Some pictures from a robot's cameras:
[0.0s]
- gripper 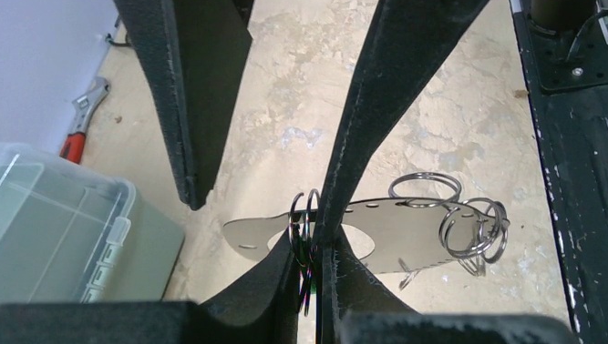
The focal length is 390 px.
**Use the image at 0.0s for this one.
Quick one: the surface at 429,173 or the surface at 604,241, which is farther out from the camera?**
The surface at 429,173.

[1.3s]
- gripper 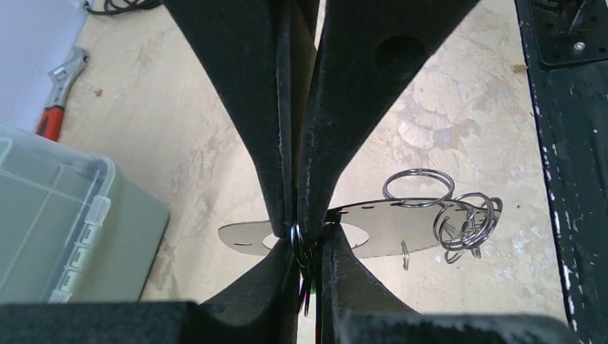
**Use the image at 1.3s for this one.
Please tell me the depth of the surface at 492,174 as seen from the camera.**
Approximately 35.6 cm.

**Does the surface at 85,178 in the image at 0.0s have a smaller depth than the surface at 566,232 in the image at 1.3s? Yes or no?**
No.

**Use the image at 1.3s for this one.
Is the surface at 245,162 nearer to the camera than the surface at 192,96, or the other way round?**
The surface at 245,162.

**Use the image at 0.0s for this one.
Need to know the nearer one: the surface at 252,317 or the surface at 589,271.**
The surface at 252,317.

